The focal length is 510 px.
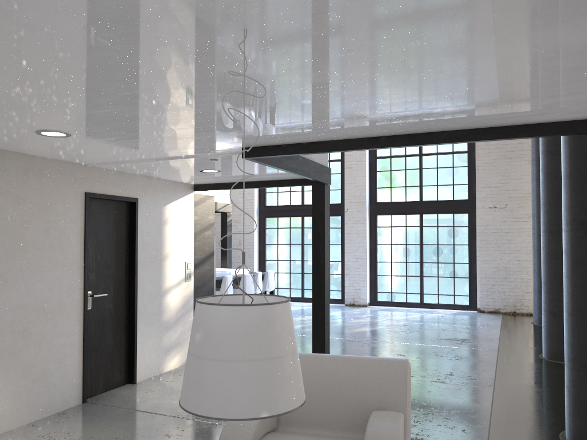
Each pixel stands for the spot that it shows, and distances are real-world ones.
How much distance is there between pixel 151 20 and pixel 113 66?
0.54 metres

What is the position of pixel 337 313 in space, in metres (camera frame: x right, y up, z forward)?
(0.94, -1.85, 10.95)

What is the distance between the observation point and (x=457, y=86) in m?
2.45

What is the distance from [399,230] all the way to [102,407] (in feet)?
28.8

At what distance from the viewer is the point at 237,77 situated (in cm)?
231

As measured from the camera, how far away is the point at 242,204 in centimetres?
1352

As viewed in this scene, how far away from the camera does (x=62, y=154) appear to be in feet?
14.2

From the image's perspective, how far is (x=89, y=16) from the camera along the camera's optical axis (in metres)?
1.69

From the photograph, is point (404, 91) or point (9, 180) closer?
point (404, 91)

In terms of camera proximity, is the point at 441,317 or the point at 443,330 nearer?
the point at 443,330

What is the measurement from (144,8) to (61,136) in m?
2.27

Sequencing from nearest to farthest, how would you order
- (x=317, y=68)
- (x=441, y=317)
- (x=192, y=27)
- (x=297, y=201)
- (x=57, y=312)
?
1. (x=192, y=27)
2. (x=317, y=68)
3. (x=57, y=312)
4. (x=441, y=317)
5. (x=297, y=201)

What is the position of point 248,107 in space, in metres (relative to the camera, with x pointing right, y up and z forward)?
(-0.25, 0.67, 2.84)

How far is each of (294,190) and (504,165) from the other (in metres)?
5.09

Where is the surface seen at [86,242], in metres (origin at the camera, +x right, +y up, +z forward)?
(-1.99, -0.14, 4.89)

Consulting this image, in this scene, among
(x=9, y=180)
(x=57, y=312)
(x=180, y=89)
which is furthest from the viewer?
(x=57, y=312)

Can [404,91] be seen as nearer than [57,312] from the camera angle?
Yes

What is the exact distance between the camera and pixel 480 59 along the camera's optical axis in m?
2.09

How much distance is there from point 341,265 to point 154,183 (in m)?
7.51

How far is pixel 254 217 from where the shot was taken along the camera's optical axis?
13389mm

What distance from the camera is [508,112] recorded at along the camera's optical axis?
2.93m

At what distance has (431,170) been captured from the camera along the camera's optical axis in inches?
470

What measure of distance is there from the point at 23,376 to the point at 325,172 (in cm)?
355
